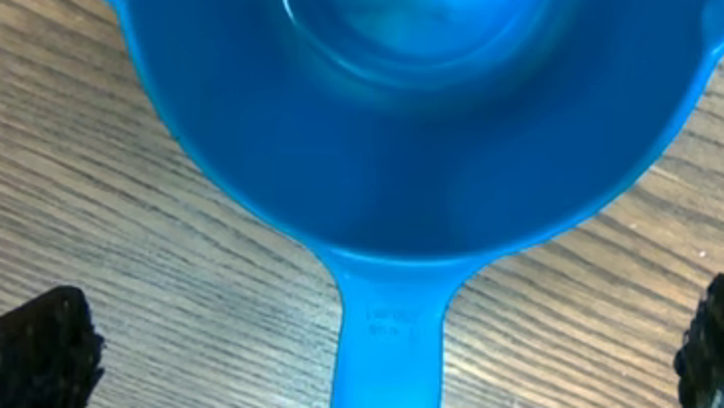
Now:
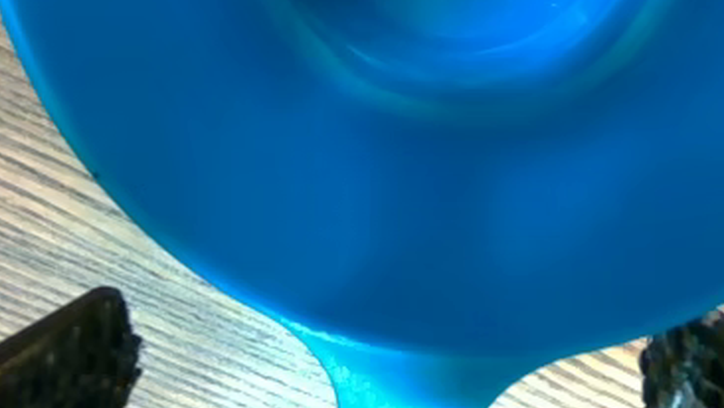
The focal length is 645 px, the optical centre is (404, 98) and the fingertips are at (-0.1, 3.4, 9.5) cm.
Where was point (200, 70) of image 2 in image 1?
[238, 76]
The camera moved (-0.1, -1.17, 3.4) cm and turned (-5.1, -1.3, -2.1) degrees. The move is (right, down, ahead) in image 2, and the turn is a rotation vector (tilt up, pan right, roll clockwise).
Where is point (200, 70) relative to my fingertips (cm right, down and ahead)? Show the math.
Same point in image 1: (238, 76)
Lens distortion: small
Without the rotation = (238, 76) rotated by (5.1, 1.3, 2.1) degrees = (254, 13)
Parallax in y = 13 - 70 = -57 px
Pixels from centre = 13 - 98 = -85 px
Depth = (focal length * move down - pixels from centre * move ahead) / parallax = (645 * (-1.17) - (-85) * 3.4) / (-57) = (-754.65 - (-289)) / (-57) = -465.65 / (-57) = 8.2 cm
Right of the camera = (x - centre x) * depth / focal length = (200 - 404) * 8.2 / 645 = -2.6 cm
Down from the camera = (y - centre y) * depth / focal length = (70 - 98) * 8.2 / 645 = -0.4 cm
Offset = (right, down, depth) - fingertips = (-2.6, -0.4, 8.2) - (-0.1, 3.4, 9.5) = (-2.5, -3.8, -1.3) cm
Between the fingers? no
